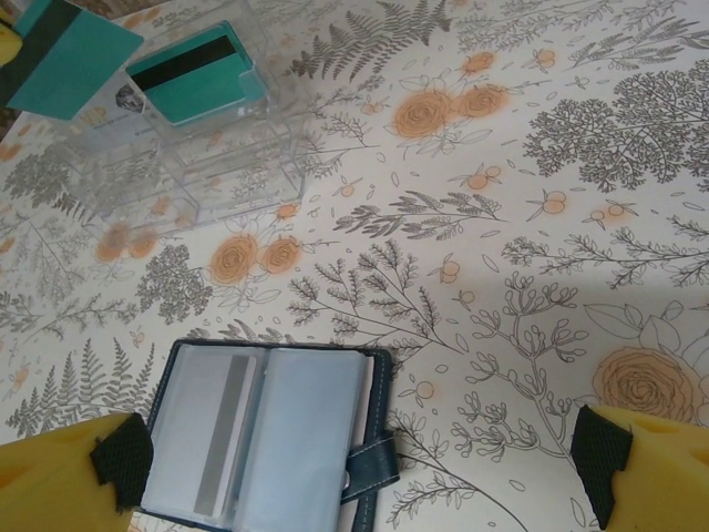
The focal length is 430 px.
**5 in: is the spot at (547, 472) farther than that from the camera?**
yep

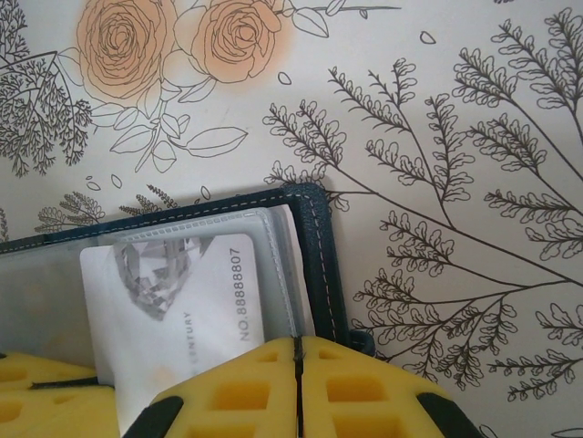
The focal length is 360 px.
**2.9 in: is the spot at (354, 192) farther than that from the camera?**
yep

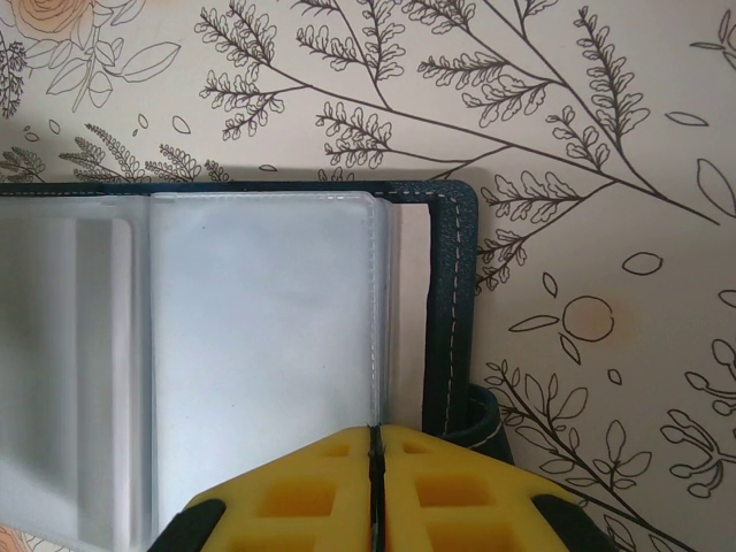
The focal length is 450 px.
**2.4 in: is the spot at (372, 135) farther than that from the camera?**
yep

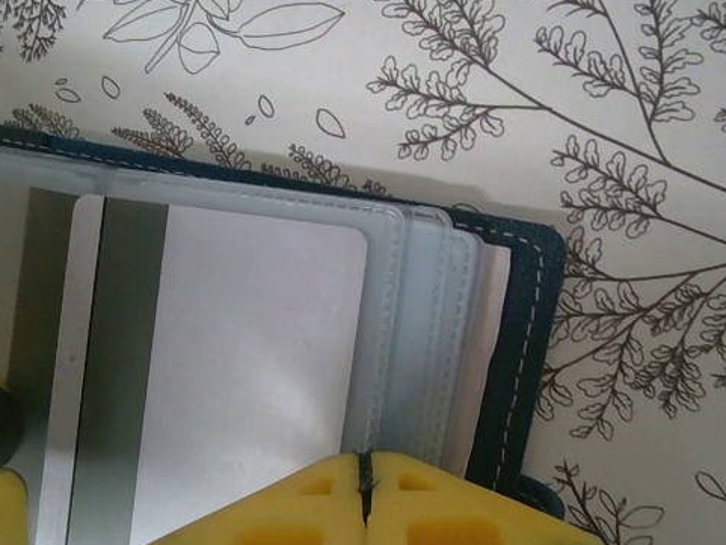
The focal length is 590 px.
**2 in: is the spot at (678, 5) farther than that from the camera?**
yep

